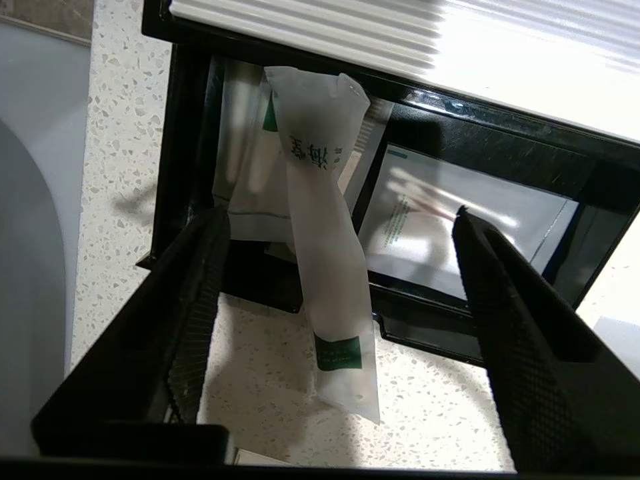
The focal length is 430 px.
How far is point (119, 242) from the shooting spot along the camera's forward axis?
0.266 meters

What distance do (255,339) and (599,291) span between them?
205mm

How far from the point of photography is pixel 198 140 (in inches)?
8.25

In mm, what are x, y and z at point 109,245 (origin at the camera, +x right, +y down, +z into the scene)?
(-132, 3, 267)

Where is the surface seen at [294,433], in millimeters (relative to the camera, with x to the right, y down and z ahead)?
(-18, 138, 305)

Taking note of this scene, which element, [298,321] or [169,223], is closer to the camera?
[169,223]

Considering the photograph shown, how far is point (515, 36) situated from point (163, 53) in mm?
168

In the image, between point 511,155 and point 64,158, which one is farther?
point 64,158

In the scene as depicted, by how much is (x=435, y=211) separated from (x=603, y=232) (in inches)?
2.97

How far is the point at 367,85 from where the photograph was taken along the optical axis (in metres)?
0.162

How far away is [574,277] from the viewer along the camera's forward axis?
0.212 meters

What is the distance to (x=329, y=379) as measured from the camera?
0.243 meters

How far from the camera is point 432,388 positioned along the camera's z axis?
0.279m

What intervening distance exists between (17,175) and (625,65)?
0.580m

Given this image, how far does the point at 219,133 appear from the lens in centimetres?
21.1

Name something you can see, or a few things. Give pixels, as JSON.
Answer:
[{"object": "long pale plastic-wrapped packet", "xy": [330, 267]}]

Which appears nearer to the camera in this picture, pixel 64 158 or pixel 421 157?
pixel 421 157

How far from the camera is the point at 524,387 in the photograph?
8.4cm
